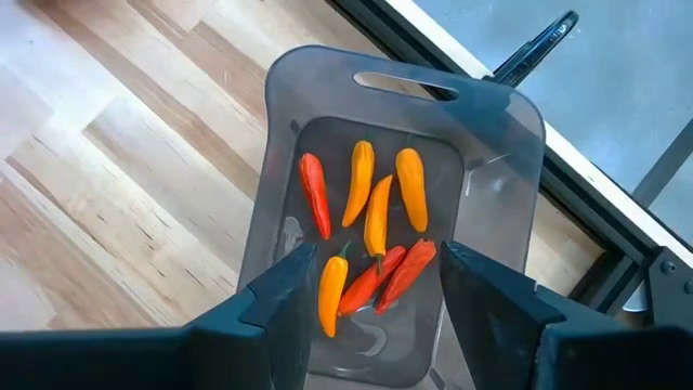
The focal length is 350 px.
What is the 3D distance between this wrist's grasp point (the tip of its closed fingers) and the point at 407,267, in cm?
12.7

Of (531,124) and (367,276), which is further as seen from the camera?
(367,276)

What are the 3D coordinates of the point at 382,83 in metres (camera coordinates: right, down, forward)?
(0.021, -0.081, 0.253)

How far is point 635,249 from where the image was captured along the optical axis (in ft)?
0.779

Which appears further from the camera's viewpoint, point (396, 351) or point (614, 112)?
point (614, 112)

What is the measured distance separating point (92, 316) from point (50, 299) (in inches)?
1.17

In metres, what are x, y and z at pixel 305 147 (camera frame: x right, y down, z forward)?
(-0.033, -0.034, 0.246)

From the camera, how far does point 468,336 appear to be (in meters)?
0.086

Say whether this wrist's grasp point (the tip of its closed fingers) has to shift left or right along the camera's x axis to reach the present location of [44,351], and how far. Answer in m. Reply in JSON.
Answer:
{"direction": "left", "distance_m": 0.041}

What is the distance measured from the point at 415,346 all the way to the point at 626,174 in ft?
3.468

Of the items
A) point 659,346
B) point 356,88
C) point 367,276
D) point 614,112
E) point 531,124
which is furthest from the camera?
point 614,112

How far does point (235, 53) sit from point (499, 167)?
205 millimetres

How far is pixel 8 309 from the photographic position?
0.228m

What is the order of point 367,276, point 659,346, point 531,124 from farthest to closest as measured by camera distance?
point 367,276
point 531,124
point 659,346

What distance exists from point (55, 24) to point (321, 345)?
0.942 ft

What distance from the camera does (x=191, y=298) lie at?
0.771 ft

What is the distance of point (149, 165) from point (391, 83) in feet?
0.584

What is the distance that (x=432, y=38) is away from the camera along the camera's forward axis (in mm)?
244

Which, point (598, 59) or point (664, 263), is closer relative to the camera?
point (664, 263)

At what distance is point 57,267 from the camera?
231 mm

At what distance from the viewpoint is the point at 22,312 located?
0.228 m

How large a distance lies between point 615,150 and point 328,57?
1127mm

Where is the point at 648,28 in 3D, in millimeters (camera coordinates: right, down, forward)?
(871, -494, 1027)

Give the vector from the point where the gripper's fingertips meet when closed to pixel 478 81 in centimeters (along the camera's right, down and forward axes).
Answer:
(5.1, -7.5, 6.4)

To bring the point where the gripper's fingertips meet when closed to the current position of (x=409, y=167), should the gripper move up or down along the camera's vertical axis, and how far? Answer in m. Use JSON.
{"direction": "up", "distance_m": 0.038}

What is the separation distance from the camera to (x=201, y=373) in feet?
0.119

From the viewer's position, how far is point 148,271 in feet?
0.770
